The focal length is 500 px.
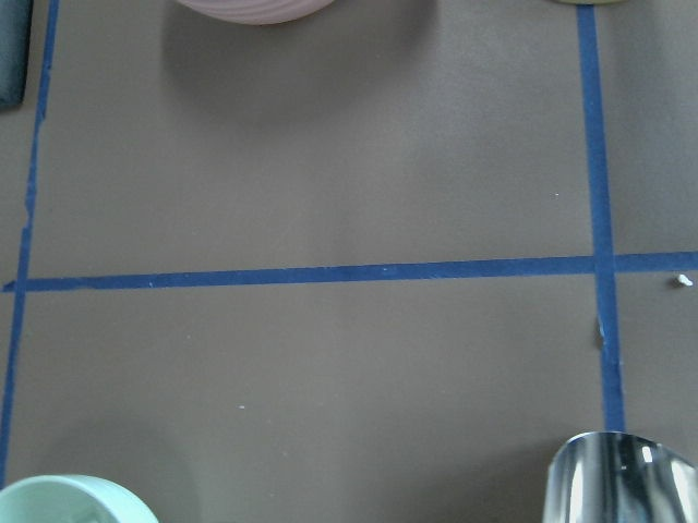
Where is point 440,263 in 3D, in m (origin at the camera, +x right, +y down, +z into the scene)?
(0.054, 0.002, 0.303)

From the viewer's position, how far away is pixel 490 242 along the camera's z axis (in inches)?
11.72

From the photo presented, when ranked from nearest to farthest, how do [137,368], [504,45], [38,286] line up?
[504,45] < [137,368] < [38,286]

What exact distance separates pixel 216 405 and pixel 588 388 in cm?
22.2

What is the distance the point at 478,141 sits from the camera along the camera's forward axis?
309 millimetres

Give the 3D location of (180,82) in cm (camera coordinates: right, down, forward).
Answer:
(-12.4, -13.0, 36.9)

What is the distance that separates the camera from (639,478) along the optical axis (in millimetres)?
251

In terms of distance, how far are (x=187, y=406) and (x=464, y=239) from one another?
207mm

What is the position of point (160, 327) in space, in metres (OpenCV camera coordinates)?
(-0.129, 0.046, 0.343)

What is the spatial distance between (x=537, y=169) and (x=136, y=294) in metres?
0.276

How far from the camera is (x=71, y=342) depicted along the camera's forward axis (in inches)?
14.12

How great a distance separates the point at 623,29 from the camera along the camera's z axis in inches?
11.72

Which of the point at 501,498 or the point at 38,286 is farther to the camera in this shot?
the point at 38,286

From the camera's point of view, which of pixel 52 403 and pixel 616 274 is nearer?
pixel 616 274

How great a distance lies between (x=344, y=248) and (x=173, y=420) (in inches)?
6.23

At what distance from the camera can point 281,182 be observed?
1.106 feet

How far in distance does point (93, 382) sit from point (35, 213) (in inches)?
5.54

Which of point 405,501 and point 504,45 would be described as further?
point 504,45

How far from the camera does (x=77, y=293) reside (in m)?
0.364

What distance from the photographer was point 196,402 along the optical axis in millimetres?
328

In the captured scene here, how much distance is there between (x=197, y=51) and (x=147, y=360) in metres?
0.224

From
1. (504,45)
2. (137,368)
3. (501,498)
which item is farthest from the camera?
(137,368)

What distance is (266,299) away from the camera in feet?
1.072
